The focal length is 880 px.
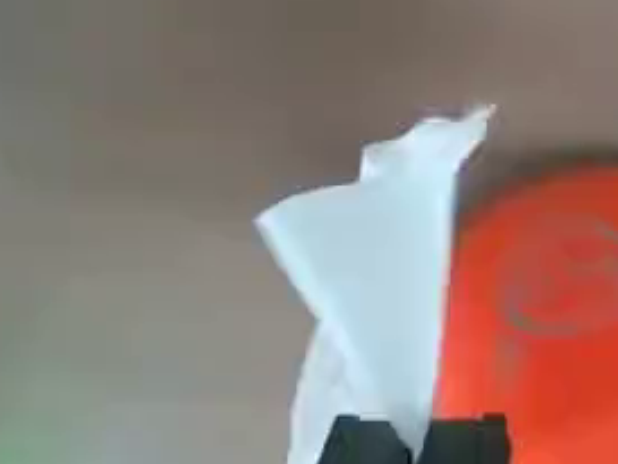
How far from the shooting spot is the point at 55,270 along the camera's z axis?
49.7 cm

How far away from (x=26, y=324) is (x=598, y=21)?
0.350m

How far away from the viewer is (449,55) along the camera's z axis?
1.311ft

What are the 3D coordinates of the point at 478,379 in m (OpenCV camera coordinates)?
(0.070, 0.061, 0.359)

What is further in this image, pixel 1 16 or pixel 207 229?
pixel 207 229

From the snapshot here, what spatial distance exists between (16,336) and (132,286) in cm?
7.8

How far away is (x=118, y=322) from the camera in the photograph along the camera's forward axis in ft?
1.695

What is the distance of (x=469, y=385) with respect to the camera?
0.365 m

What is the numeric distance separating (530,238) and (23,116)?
0.803 feet

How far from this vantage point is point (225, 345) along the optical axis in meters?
0.521

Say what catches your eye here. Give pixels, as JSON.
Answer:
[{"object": "tissue", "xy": [370, 259]}]

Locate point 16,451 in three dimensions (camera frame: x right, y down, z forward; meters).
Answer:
(-0.175, 0.134, 0.587)

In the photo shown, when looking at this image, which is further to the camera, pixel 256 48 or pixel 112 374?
pixel 112 374

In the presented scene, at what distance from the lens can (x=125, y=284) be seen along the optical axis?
0.499 metres

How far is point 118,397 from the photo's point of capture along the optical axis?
0.552 metres

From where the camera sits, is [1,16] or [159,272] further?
[159,272]

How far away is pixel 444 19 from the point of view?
389 mm

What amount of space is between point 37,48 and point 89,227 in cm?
10.0
